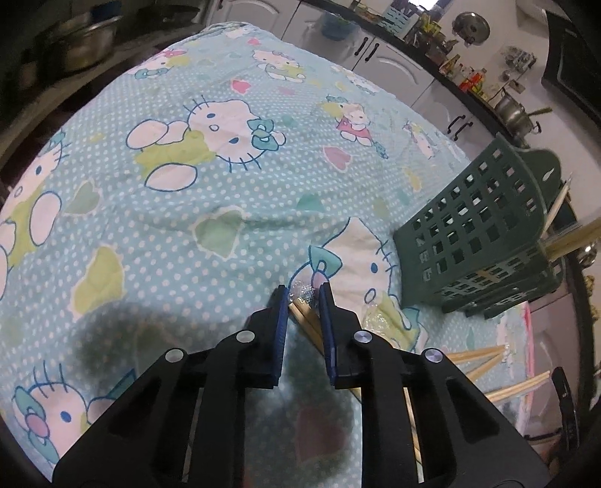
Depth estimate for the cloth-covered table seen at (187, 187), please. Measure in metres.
0.125 m from the camera.

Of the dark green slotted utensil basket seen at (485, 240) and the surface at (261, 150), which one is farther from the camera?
The surface at (261, 150) is further away.

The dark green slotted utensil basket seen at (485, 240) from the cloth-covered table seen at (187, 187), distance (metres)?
Best guess: 0.181 m.

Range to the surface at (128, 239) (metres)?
Somewhere near 0.096 m.

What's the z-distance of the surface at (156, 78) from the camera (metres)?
I'd estimate 0.164 m.

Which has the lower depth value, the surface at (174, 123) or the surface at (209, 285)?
The surface at (209, 285), I think.

